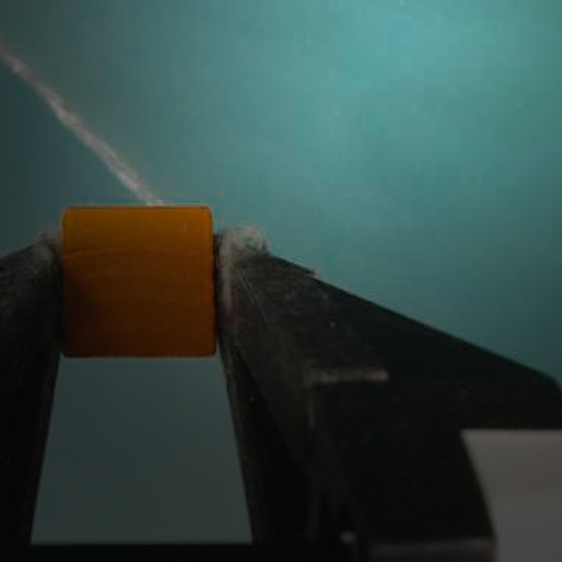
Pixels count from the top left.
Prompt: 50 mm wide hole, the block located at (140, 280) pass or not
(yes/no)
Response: yes

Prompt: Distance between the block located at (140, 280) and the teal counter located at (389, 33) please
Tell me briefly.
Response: My estimate is 207 mm.

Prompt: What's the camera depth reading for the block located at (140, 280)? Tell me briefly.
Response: Estimated at 141 mm.

